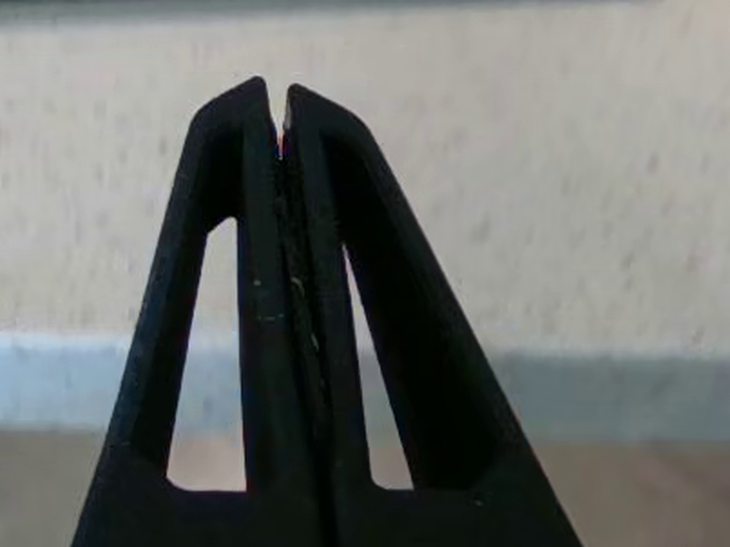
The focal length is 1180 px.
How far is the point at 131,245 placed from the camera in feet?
0.958

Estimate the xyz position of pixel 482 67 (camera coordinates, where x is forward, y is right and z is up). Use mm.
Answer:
(355, 32, 61)

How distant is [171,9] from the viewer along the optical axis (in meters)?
0.352

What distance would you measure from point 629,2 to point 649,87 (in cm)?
4.1

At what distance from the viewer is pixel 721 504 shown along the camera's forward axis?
4.328 ft

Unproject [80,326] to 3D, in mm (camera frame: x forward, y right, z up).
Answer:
(275, -69, -13)

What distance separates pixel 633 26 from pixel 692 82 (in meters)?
0.028

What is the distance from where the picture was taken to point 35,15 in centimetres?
34.2

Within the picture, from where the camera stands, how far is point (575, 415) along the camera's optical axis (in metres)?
0.307

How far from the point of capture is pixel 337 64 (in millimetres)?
350

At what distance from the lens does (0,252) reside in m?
0.286

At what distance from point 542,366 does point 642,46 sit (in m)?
0.125

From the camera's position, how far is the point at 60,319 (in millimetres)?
276

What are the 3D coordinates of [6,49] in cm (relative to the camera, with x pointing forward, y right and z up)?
(33.1, -10.6, 6.6)

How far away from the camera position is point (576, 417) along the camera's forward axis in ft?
1.006

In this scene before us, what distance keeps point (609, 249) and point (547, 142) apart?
0.040 metres
